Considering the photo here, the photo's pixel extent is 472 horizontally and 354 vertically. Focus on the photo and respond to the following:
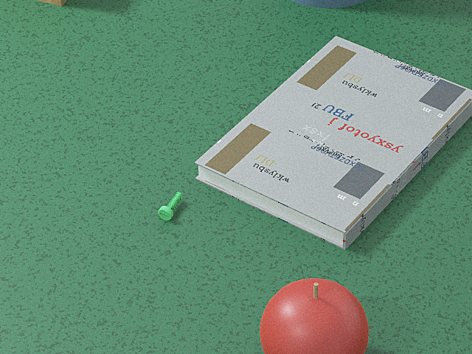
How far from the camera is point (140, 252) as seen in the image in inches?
36.46

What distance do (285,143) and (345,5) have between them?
18.7cm

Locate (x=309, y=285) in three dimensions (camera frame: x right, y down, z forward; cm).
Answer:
(4.1, 6.1, 82.5)

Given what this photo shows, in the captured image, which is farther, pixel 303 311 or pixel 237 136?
pixel 237 136

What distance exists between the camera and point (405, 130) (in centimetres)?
99.0

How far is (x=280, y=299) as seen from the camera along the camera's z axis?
823 mm

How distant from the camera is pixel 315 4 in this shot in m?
1.12

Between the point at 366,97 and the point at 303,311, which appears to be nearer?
the point at 303,311

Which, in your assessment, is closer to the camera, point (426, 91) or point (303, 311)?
point (303, 311)

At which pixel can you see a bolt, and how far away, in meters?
(168, 209), 0.942 meters

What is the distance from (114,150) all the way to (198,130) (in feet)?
0.20

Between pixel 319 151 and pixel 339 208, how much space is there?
0.06 metres

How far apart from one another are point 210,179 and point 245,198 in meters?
0.03

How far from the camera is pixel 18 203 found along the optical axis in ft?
3.16

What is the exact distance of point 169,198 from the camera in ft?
3.16

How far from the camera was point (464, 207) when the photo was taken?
954mm

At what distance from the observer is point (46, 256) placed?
36.40 inches

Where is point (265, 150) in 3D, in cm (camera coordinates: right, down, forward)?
(2.0, -1.8, 97.7)
